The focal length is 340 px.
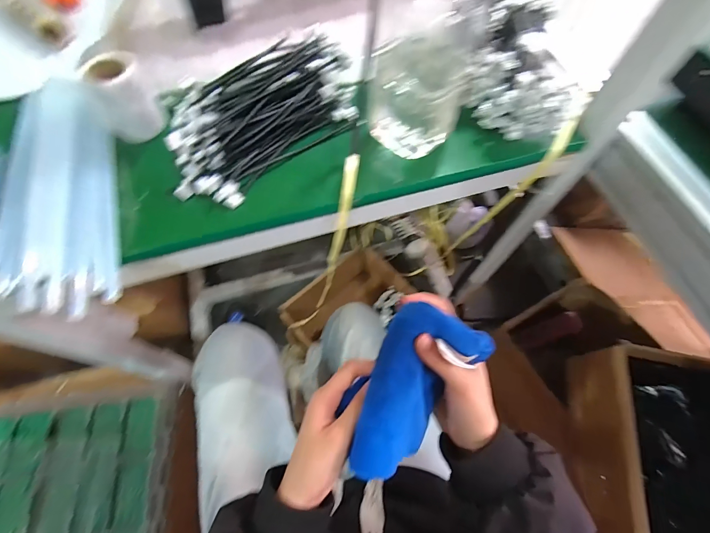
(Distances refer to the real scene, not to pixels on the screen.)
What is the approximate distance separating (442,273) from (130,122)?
0.896 m

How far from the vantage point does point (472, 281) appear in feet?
2.764

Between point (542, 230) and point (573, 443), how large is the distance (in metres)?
0.630

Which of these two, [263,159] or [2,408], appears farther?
[2,408]

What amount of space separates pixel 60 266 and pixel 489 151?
0.477 m

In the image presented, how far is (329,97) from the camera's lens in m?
0.419

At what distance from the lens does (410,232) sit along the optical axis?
1100 millimetres

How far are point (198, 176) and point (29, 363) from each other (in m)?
0.942

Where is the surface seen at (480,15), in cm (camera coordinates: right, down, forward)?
(18.0, -35.8, 47.8)

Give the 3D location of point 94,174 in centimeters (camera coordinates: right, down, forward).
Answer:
(-29.7, -10.5, 39.0)

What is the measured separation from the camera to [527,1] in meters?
0.470

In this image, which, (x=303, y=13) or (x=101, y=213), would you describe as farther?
(x=303, y=13)

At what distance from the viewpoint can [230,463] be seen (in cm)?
42.7

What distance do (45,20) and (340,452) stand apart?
2.233 ft

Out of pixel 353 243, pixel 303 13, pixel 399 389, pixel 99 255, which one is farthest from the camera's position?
pixel 353 243

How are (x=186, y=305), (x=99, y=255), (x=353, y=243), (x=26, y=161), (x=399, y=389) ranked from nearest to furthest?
1. (x=399, y=389)
2. (x=99, y=255)
3. (x=26, y=161)
4. (x=186, y=305)
5. (x=353, y=243)

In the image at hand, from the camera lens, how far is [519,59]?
0.396 meters

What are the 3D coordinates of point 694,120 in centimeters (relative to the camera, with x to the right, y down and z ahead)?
(44.5, -19.1, 43.9)

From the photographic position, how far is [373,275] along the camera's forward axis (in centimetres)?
109.7

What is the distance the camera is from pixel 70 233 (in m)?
0.348

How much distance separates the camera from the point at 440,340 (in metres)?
0.265

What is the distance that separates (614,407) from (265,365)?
541mm

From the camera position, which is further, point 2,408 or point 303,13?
point 2,408
